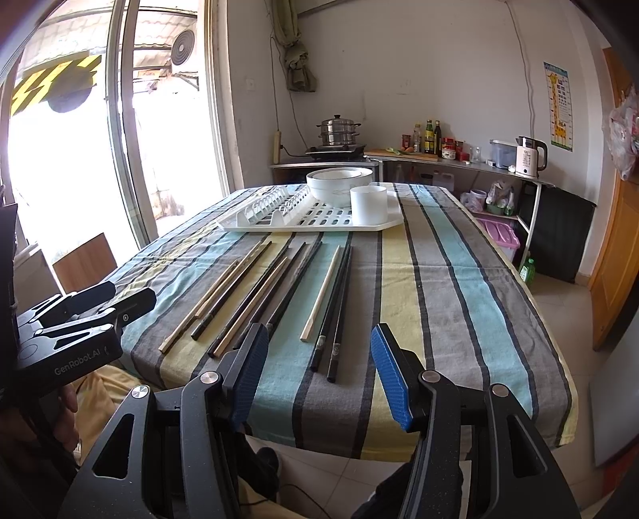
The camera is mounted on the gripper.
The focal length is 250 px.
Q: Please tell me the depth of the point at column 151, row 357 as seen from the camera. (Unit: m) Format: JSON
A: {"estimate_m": 0.208}
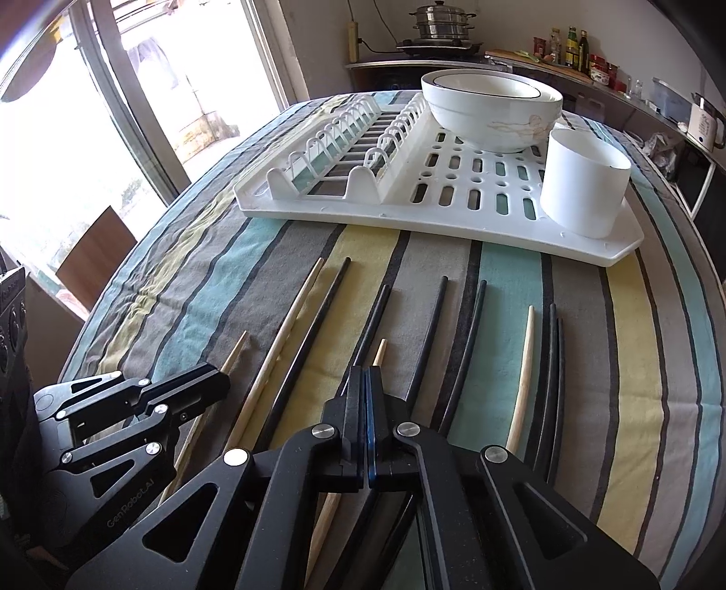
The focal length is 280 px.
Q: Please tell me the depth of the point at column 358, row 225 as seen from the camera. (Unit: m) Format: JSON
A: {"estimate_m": 0.210}
